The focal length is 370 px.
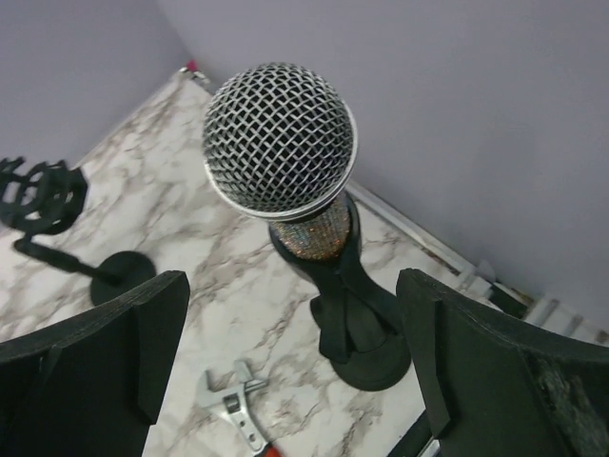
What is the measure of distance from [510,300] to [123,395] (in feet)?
1.634

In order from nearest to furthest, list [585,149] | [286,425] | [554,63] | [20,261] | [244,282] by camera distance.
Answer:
1. [554,63]
2. [585,149]
3. [286,425]
4. [244,282]
5. [20,261]

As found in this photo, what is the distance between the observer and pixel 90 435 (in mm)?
83

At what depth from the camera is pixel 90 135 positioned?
0.699 m

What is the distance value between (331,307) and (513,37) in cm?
21.7

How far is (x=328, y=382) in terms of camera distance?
18.72 inches

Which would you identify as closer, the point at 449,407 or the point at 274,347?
the point at 449,407

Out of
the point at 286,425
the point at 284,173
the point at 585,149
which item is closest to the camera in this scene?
the point at 284,173

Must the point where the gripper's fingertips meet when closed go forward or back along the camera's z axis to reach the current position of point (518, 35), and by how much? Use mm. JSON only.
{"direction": "forward", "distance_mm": 93}

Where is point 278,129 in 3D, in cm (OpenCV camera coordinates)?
(-0.8, -2.9, 10.6)

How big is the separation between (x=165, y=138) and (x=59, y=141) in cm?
18.5

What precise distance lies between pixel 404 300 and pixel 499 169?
266 millimetres

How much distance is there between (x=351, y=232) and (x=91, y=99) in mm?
663

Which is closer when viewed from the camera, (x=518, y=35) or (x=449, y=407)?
(x=449, y=407)

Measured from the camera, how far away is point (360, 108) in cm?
44.2

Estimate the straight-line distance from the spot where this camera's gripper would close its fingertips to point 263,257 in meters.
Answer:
0.413

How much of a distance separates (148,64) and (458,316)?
2.525 feet

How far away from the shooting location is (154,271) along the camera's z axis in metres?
0.579

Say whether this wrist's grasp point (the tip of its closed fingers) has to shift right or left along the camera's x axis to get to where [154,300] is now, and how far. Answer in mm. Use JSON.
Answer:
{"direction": "left", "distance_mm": 42}

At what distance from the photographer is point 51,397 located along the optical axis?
7.1 cm

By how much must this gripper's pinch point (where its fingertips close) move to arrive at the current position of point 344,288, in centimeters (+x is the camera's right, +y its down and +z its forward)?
(2.5, 0.9, 3.5)

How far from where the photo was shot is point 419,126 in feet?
1.269

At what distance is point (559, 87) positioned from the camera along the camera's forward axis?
0.817 ft

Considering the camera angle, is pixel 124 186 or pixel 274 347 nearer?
pixel 274 347

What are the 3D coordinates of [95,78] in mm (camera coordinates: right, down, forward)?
(-369, -265, 645)

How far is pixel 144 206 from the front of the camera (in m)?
0.635

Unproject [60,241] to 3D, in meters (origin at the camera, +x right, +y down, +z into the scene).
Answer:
(-0.427, 0.019, 0.640)
